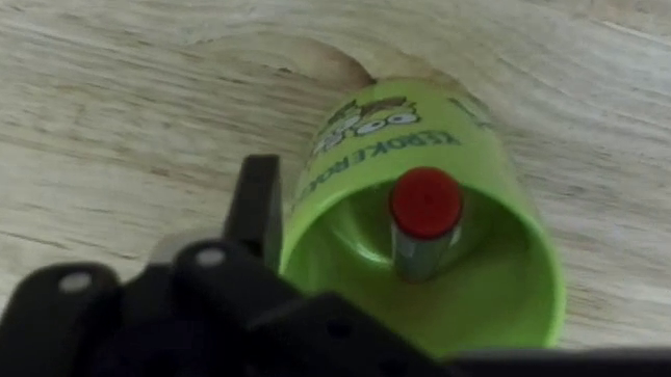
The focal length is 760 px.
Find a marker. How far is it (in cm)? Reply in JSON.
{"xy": [421, 202], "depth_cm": 18.8}
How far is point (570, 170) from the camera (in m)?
0.31
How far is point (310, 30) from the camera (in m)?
0.29
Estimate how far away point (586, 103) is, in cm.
29.9
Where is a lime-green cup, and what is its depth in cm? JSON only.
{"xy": [412, 124], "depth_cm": 24.4}
